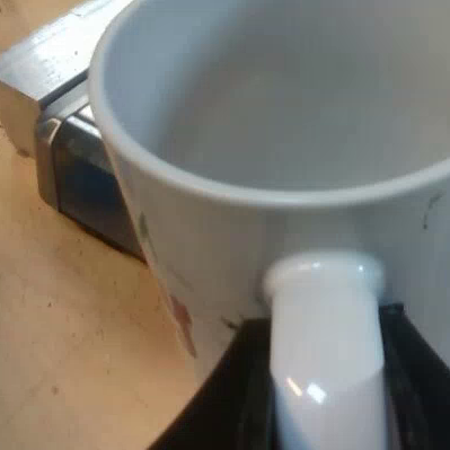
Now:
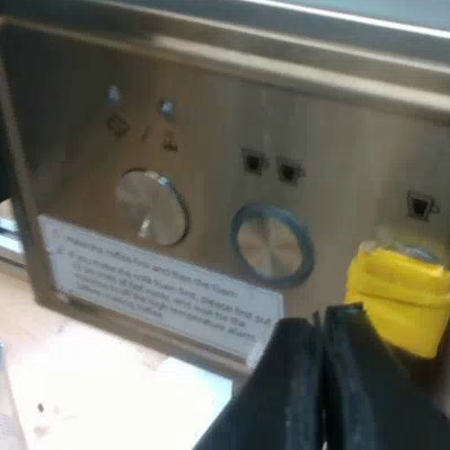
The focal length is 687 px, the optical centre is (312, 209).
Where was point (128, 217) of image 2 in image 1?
out of view
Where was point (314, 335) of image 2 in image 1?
on the gripper
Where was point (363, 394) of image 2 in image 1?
on the gripper
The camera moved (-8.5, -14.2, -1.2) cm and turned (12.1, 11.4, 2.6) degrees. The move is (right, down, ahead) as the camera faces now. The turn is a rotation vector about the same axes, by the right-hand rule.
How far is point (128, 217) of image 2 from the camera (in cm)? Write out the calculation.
Same point in image 1: out of view, so can't triangulate
Estimated depth ≈ 15.5 cm
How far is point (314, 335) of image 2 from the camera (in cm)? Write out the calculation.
Same point in image 1: it moves with the camera, so can't triangulate
Estimated depth ≈ 10.5 cm
